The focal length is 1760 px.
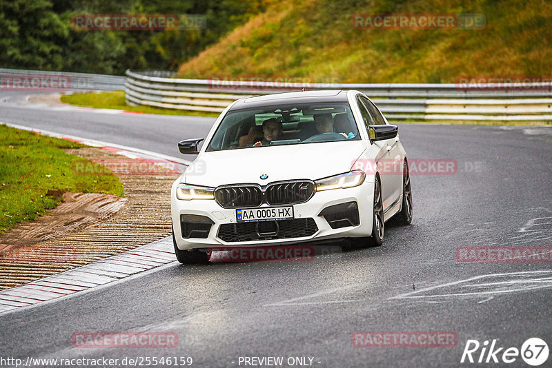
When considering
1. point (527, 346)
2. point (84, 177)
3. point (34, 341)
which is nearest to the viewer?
point (527, 346)

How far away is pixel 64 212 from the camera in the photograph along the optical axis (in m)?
23.0

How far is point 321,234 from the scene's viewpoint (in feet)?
53.7

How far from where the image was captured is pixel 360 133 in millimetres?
18672

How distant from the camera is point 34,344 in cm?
1221

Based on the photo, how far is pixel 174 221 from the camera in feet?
55.9

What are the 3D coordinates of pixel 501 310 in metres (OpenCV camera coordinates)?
(1.57, 0.88, 12.18)

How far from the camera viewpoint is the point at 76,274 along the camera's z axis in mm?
16859

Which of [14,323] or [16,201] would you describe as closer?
[14,323]

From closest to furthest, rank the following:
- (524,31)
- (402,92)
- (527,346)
1. (527,346)
2. (402,92)
3. (524,31)

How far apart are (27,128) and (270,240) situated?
29.3 m

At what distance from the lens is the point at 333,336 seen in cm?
1141

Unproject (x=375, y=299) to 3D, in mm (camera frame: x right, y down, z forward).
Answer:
(751, 871, 13234)

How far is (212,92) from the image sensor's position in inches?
2270

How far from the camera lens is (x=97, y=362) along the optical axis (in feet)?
36.2

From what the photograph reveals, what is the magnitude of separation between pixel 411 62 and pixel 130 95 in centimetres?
1162

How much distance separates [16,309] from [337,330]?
3.78 metres

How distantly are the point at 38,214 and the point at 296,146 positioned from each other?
18.2 ft

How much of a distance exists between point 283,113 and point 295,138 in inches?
18.8

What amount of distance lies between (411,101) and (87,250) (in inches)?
1241

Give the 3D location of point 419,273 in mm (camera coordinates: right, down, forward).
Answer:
(1212, 762, 14867)

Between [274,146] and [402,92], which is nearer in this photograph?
[274,146]

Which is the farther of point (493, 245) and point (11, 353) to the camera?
point (493, 245)
